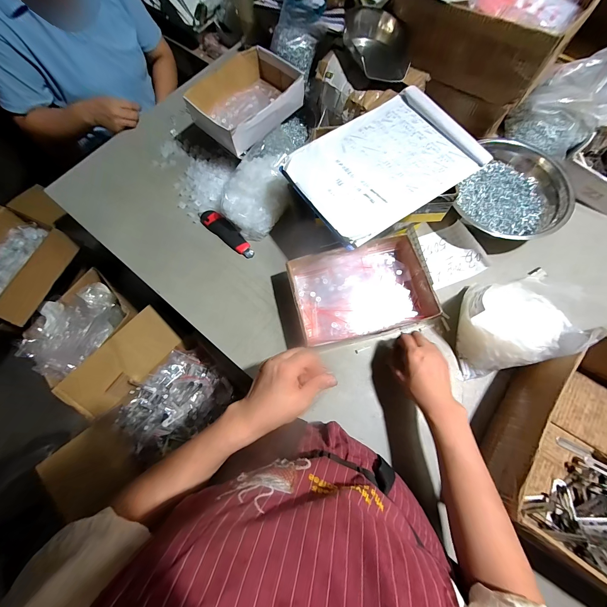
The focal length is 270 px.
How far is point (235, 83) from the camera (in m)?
0.593
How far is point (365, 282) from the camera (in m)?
0.498
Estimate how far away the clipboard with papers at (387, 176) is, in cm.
47.6
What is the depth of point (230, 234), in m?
0.609
